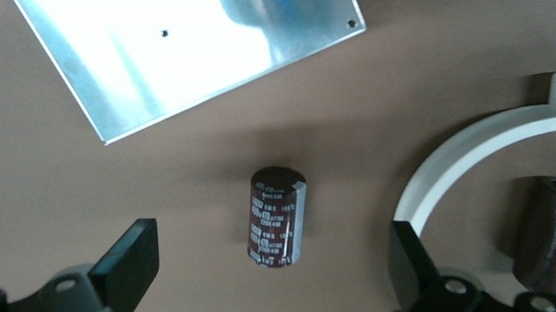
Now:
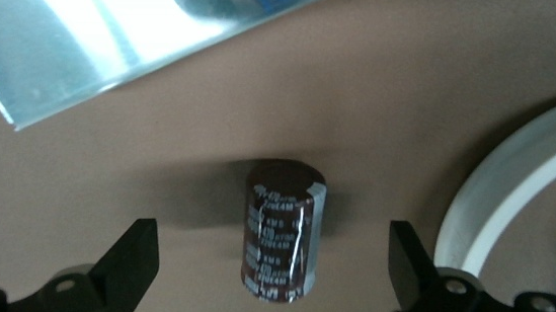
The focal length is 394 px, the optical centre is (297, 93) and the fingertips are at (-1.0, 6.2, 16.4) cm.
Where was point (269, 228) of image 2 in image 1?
[266, 211]
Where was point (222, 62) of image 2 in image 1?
[234, 99]
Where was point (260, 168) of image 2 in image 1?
[260, 173]
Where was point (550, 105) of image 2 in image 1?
[464, 126]
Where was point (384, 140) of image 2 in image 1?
[348, 151]
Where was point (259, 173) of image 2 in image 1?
[259, 176]
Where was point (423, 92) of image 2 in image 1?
[373, 118]
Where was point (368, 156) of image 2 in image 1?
[337, 162]
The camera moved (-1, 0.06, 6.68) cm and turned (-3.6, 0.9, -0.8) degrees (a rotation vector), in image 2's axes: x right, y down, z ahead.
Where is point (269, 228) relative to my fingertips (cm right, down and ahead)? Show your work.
Match in image 1: (266, 211)
Lens distortion: small
With the camera's turn undone = (266, 211) rotated by (3.6, -0.9, 0.8) degrees = (259, 184)
Parallax in y = 184 − 228 = -44 px
Pixels from centre = 184 − 93 = 91 px
Depth = (focal length × move down − pixels from centre × move ahead) / parallax = (394 × 0.06 − 91 × 6.68) / (-44) = (23.64 − 607.88) / (-44) = -584.24 / (-44) = 13.3 cm
Right of the camera = (x − centre x) × depth / focal length = (269 − 297) × 13.3 / 394 = -0.9 cm
Down from the camera = (y − centre y) × depth / focal length = (228 − 93) × 13.3 / 394 = 4.6 cm
Offset = (right, down, depth) − fingertips = (-0.9, 4.6, 13.3) − (-1.0, 6.2, 16.4) = (0.1, -1.6, -3.1) cm
Between the fingers? no
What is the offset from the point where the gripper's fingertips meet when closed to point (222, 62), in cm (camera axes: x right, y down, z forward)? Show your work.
Match in image 1: (234, 99)
Lens distortion: small, but the shift is too small to rely on once the turn is undone
Depth ≈ 14.5 cm
Right of the camera = (x − centre x) × depth / focal length = (222 − 297) × 14.5 / 394 = -2.8 cm
Down from the camera = (y − centre y) × depth / focal length = (62 − 93) × 14.5 / 394 = -1.1 cm
Offset = (right, down, depth) − fingertips = (-2.8, -1.1, 14.5) − (-1.0, 6.2, 16.4) = (-1.8, -7.3, -1.9) cm
Between the fingers? no
